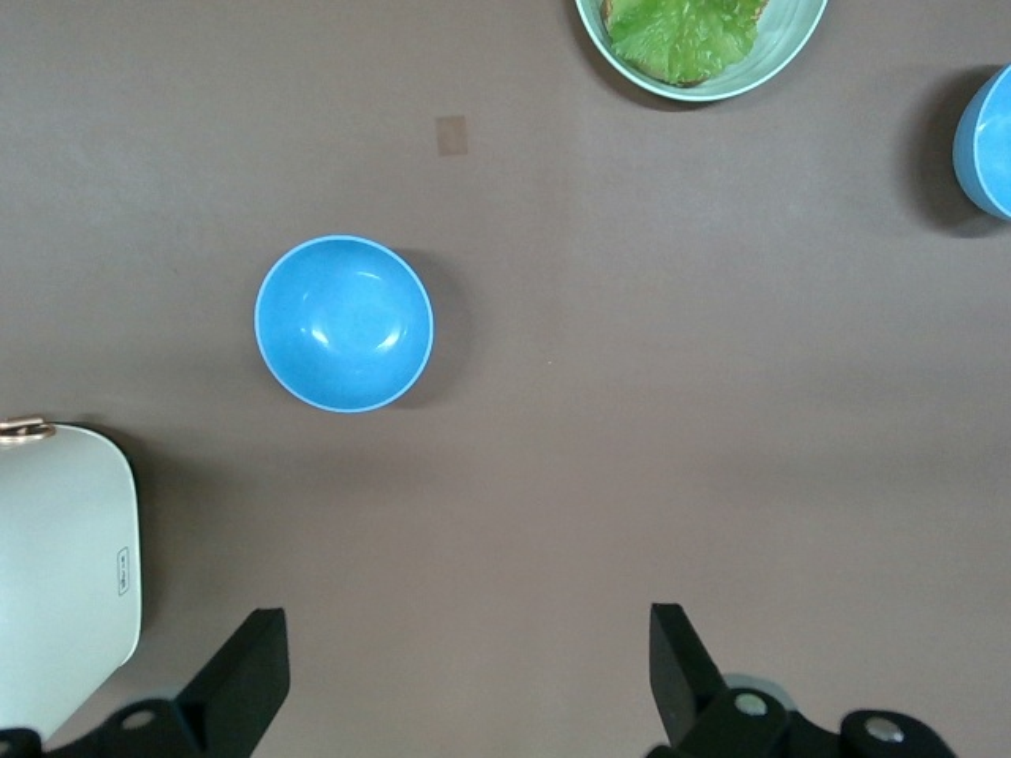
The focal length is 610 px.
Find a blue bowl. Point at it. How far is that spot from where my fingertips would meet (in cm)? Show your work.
Where the fingertips would meet: at (472, 617), depth ≈ 16.4 cm
Blue bowl: at (345, 324), depth ≈ 50.8 cm
Forward = object depth − fingertip depth = 50.8 − 16.4 = 34.4 cm
Right of the fingertips ≈ -12.7 cm
Down from the fingertips ≈ -11.3 cm
Straight-line distance = √(forward² + right² + down²) = √(34.4² + (-12.7)² + (-11.3)²) = 38.4 cm
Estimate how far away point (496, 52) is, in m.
0.481
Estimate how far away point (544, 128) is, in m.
0.493
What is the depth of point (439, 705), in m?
0.594
